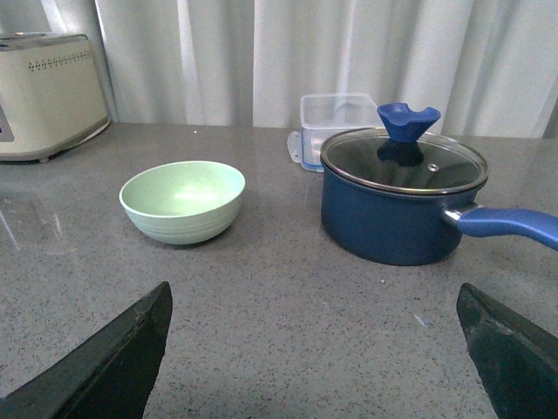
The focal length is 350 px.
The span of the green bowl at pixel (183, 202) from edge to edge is 12.5 centimetres.
